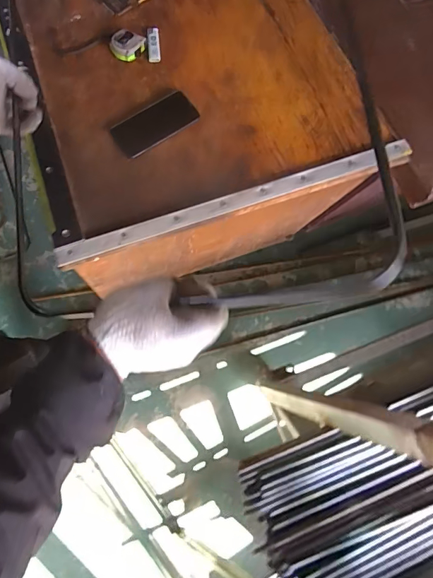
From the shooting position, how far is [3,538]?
0.315 metres

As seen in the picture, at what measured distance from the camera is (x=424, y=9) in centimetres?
83.6

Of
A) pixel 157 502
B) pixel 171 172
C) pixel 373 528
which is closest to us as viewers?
pixel 171 172

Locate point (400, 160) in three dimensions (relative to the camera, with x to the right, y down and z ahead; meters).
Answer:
(0.327, -0.246, 0.749)

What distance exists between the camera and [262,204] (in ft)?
2.247

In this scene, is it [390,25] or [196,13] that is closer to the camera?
[196,13]

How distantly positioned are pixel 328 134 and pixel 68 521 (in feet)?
4.031

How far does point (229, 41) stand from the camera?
2.305 feet

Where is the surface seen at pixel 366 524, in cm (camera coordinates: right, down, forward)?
(23.5, 37.1, 83.0)

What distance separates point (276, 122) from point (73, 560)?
1277 millimetres

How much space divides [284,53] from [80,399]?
2.394 ft

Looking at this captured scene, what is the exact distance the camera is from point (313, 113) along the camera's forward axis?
72.6 cm

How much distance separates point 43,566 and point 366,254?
4.614 ft

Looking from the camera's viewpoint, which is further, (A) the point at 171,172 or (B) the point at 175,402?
(B) the point at 175,402

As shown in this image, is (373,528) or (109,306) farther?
(373,528)

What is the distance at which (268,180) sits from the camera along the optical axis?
0.687m

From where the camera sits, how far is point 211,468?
1.358 metres

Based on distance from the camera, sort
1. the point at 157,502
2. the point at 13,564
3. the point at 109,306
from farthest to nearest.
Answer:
the point at 157,502 → the point at 109,306 → the point at 13,564

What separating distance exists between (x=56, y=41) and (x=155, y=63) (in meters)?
0.210

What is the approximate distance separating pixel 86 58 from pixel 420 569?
104.8 cm

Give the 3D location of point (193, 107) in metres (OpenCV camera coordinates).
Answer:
(-0.043, -0.339, 0.674)

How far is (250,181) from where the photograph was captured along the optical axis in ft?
2.229

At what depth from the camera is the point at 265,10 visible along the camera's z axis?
29.55 inches
